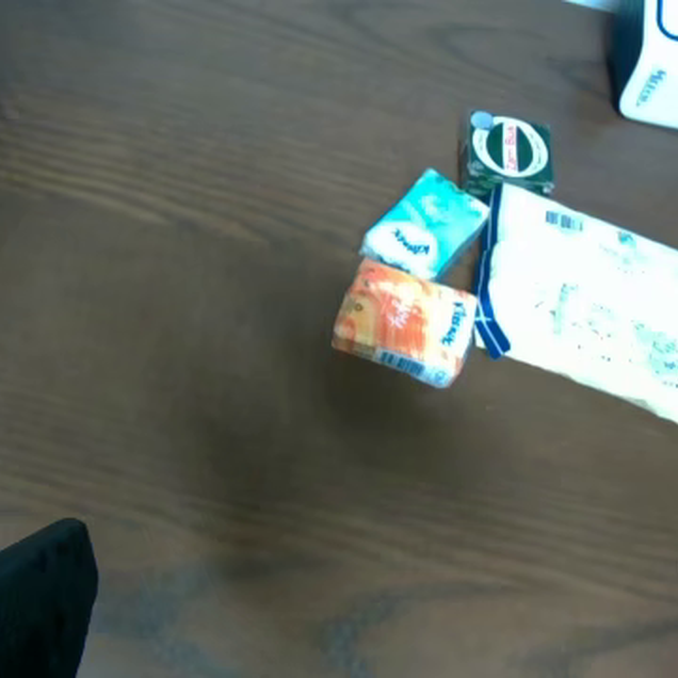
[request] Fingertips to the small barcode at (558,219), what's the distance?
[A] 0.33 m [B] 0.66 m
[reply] A
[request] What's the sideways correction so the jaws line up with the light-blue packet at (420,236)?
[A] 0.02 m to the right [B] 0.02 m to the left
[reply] A
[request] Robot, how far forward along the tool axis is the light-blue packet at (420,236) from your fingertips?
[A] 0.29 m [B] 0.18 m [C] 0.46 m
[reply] A
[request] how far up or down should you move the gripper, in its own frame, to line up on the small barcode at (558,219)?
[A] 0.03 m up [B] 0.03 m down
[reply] B
